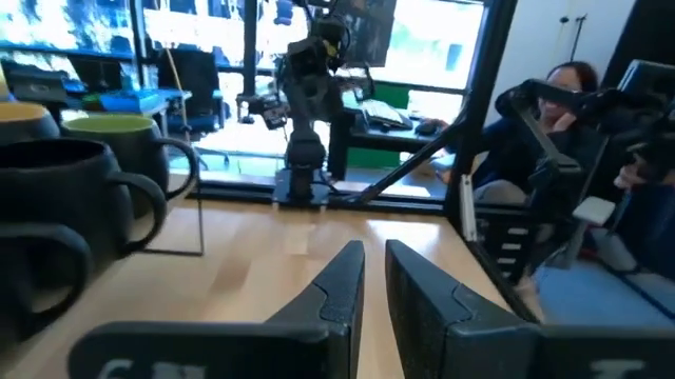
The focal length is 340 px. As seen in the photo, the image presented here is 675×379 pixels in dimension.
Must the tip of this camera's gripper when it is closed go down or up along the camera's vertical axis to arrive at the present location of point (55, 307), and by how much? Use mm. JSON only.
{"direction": "down", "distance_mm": 56}

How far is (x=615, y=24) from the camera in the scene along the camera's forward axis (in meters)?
2.746

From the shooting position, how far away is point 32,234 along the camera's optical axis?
192 millimetres

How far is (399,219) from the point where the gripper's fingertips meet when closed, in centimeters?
68.3

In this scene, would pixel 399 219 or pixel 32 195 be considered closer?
pixel 32 195

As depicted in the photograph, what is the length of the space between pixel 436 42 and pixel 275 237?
333.2 cm

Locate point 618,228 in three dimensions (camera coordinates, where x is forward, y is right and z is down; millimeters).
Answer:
(2570, 2117, 272)

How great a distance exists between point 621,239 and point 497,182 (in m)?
1.954

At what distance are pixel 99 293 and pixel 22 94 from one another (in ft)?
5.747

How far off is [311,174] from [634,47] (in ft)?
7.891

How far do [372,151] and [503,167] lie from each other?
1.900 ft

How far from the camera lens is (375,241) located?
26.75 inches

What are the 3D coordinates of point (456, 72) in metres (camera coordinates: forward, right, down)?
(3.487, 1.187, -1.246)

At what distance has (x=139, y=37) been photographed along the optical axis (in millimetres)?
2933

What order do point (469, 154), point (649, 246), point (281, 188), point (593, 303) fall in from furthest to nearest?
point (649, 246)
point (593, 303)
point (281, 188)
point (469, 154)

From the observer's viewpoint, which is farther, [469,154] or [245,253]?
[469,154]

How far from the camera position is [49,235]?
197 millimetres

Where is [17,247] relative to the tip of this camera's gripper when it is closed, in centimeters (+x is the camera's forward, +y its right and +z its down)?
(8.9, -20.0, 1.3)

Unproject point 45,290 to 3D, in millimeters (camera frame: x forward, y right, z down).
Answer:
(221, -193, 63)

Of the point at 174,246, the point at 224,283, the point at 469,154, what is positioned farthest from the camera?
the point at 469,154

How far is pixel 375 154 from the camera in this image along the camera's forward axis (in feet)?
4.233

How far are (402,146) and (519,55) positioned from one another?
2320 millimetres

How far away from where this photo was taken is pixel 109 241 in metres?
0.284

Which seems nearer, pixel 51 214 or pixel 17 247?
pixel 17 247

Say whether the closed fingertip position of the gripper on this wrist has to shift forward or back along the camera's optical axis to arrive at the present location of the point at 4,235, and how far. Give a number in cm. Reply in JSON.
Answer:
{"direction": "forward", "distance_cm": 7.8}

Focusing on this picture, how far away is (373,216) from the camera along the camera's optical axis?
78.2cm

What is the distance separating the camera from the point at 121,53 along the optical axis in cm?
302.7
